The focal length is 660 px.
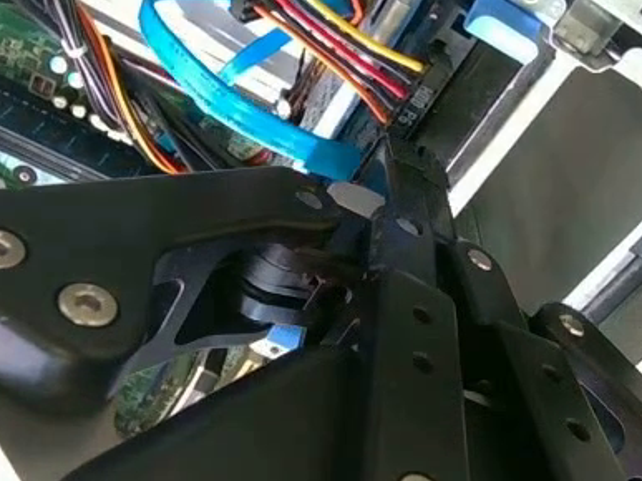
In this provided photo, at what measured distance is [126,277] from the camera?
8.2 cm

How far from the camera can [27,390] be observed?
0.072 m

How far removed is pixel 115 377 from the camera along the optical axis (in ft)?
0.245

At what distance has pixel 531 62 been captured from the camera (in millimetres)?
153

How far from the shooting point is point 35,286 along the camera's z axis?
0.075 m

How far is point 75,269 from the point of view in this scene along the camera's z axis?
0.080 metres

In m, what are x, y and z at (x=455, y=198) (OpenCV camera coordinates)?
(0.036, -0.011, 0.172)

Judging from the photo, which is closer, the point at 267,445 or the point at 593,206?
the point at 267,445

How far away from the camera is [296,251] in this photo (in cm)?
11.5

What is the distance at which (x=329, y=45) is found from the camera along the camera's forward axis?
6.17 inches

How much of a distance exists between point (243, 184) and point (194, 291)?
0.066 ft

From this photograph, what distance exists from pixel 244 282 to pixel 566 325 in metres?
0.058

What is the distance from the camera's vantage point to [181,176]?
106mm

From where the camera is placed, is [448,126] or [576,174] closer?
[448,126]

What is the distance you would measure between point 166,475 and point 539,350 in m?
0.060

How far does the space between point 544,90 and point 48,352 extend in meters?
0.126

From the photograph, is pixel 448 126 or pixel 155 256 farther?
pixel 448 126

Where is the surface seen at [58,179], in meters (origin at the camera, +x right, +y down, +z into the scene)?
(-0.134, -0.031, 0.343)

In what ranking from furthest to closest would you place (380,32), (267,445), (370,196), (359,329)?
(380,32)
(370,196)
(359,329)
(267,445)

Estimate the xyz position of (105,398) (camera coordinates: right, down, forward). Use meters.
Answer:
(-0.024, 0.018, 0.076)

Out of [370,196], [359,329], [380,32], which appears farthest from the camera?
[380,32]
